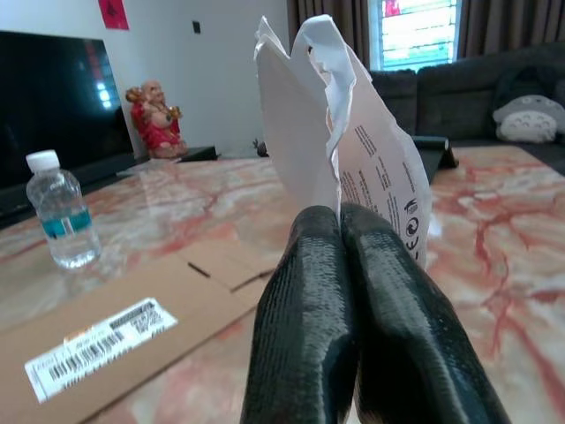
Q1. Give an estimate of the distance between the spot at pixel (187, 343) and the spot at pixel (357, 197).
Options: 20.4 cm | 84.4 cm | 171.5 cm | 41.5 cm
A1. 20.4 cm

Q2. Give an estimate of the distance between the spot at pixel (209, 238) and the spot at pixel (308, 89).
Options: 20.4 cm | 129.5 cm | 70.0 cm | 37.8 cm
A2. 37.8 cm

Q3. Give an estimate of the distance between the spot at pixel (514, 364) and the spot at pixel (485, 218).
Options: 44.7 cm | 12.6 cm | 23.7 cm
A3. 23.7 cm

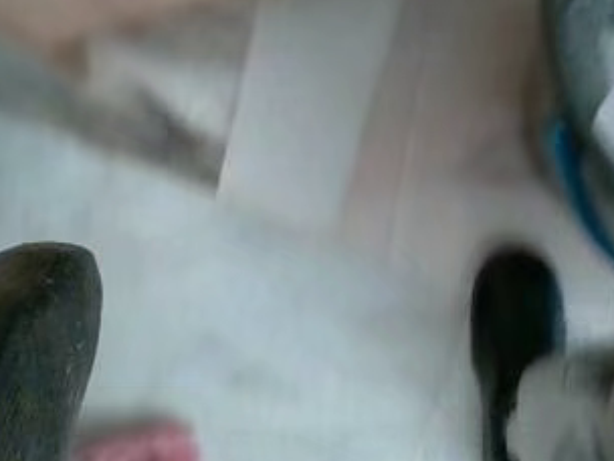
Q4. Give an estimate of the distance between the spot at pixel (394, 239) and the spot at pixel (25, 391).
Options: 59.2 cm | 33.1 cm
A4. 59.2 cm

Q5. Give an estimate of the distance between the spot at pixel (170, 338) and the spot at pixel (211, 423).
Options: 15.7 cm | 7.6 cm
A5. 7.6 cm

Q6. Give an estimate of the distance between the spot at pixel (23, 296) and the spot at pixel (400, 336).
Options: 58.8 cm | 16.7 cm | 38.6 cm | 25.4 cm
A6. 58.8 cm

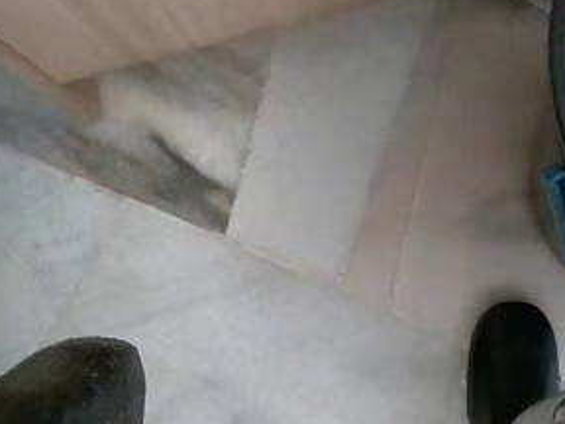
Q7. Give an estimate of the distance between the spot at pixel (108, 158) and the spot at pixel (456, 391).
Options: 74.6 cm | 35.5 cm
A7. 35.5 cm

Q8. Give an estimate of the distance between the spot at pixel (57, 120) and the spot at pixel (261, 28).
Options: 21.5 cm | 92.8 cm | 44.6 cm
A8. 21.5 cm

Q9. Give an estimate of the distance between the spot at pixel (210, 236) and the spot at pixel (2, 423).
Options: 252.0 cm | 60.8 cm | 123.8 cm | 513.1 cm
A9. 60.8 cm

